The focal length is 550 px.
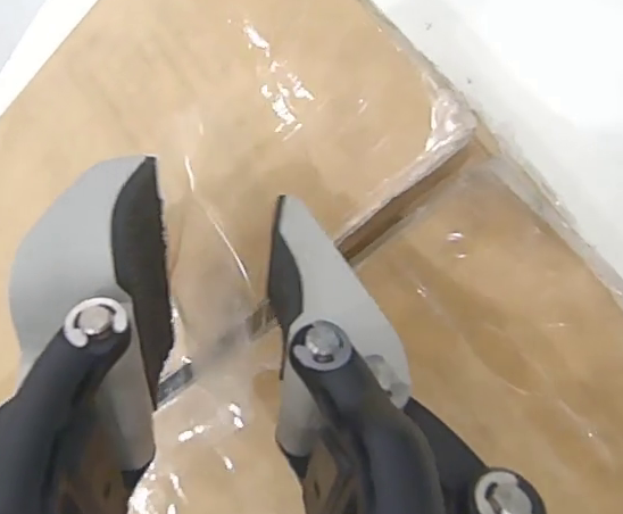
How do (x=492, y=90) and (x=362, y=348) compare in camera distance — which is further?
(x=492, y=90)

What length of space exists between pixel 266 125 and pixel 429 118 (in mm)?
45

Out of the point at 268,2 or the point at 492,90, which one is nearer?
the point at 268,2

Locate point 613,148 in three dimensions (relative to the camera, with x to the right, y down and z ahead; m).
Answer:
(0.149, -0.055, 0.292)

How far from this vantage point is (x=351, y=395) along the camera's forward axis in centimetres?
8.8

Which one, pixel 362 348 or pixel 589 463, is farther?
pixel 589 463

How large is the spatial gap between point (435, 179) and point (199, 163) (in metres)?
0.07

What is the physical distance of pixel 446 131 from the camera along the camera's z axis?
0.457 ft

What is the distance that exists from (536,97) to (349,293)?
24.1cm

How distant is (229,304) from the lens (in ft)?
0.53

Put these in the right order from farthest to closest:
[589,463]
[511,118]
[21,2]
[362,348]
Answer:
[21,2]
[511,118]
[589,463]
[362,348]

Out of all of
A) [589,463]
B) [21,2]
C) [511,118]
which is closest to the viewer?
[589,463]

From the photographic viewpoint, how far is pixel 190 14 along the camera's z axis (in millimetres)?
164

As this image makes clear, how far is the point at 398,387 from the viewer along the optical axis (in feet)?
0.33

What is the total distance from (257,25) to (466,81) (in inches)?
7.50

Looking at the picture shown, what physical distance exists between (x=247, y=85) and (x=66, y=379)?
106 millimetres

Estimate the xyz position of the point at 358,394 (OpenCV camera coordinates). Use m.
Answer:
(0.007, 0.021, 0.088)

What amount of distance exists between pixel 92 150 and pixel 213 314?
7.0 centimetres

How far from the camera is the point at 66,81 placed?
17.9cm

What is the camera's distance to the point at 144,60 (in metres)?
0.17

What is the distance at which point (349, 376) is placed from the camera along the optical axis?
9.1cm

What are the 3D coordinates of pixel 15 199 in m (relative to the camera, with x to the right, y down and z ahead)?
(-0.110, -0.021, 0.186)

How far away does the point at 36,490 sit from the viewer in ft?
0.22
